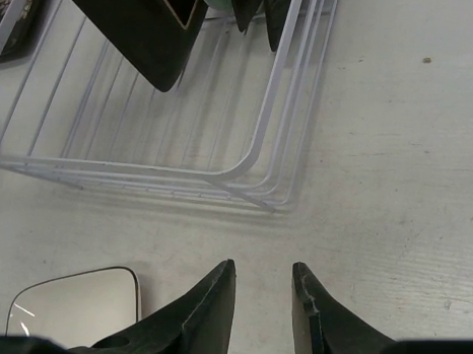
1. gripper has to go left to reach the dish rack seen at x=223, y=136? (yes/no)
yes
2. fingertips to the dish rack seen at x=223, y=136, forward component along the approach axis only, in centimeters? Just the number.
22.6
